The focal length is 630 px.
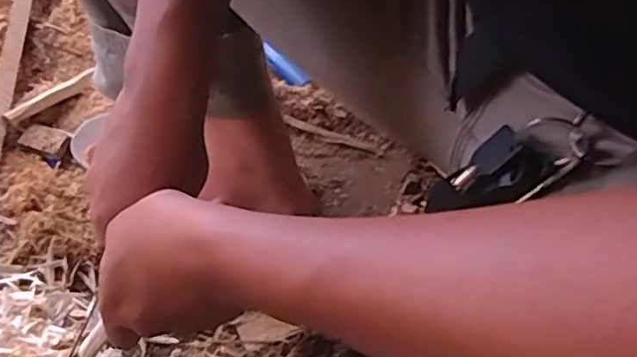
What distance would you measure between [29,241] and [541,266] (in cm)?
50.9

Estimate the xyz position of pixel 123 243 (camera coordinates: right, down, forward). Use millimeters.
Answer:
(-101, 33, 314)

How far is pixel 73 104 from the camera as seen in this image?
70.8cm

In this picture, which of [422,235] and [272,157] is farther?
[272,157]

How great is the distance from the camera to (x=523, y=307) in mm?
179

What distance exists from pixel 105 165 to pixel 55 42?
48.7cm

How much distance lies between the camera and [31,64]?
0.761 metres

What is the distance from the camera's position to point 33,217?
1.882 ft

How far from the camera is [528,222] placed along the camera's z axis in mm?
199

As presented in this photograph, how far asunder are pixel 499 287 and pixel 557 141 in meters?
0.158

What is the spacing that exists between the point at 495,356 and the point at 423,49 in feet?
0.784

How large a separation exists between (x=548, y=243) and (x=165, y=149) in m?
0.243

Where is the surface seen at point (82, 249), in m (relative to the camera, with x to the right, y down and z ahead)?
(-0.228, 0.068, 0.582)

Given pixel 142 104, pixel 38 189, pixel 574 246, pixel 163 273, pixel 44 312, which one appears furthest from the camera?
pixel 38 189

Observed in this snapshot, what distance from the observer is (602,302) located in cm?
16.7

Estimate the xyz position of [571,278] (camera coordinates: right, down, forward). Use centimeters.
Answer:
(6.4, 2.7, 17.5)

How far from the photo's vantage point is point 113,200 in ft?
1.272

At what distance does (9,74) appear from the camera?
27.63 inches

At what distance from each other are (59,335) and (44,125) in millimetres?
282

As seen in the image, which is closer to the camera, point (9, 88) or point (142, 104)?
point (142, 104)

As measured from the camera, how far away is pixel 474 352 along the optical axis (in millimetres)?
191

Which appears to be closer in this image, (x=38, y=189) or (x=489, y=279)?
(x=489, y=279)

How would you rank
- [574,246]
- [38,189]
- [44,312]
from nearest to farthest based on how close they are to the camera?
1. [574,246]
2. [44,312]
3. [38,189]
